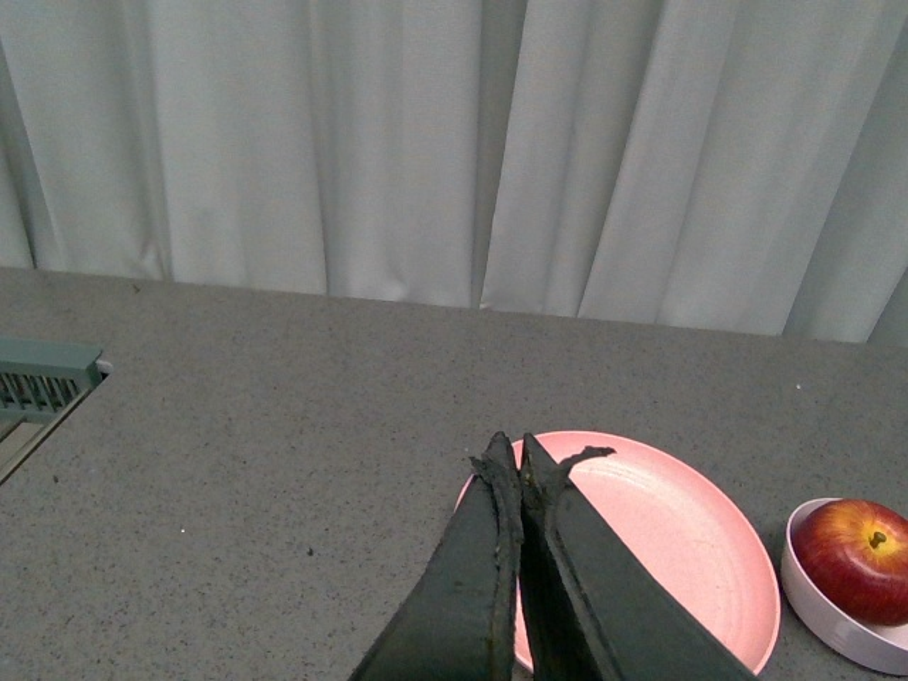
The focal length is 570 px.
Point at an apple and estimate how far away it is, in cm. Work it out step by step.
Position in the image: (854, 539)
Edges: (849, 500), (849, 615)
Apparent size = 615 - 500 = 115 px
True size: about 7.6 cm
Distance from the camera = focal length * true size / apparent size = 570 * 7.6 / 115 = 37.7 cm
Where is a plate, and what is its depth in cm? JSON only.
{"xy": [681, 539], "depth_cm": 43.2}
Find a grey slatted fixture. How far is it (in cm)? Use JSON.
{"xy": [43, 375], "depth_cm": 59.3}
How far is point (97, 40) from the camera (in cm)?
60.7
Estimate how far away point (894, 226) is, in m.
0.65
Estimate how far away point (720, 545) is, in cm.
42.4
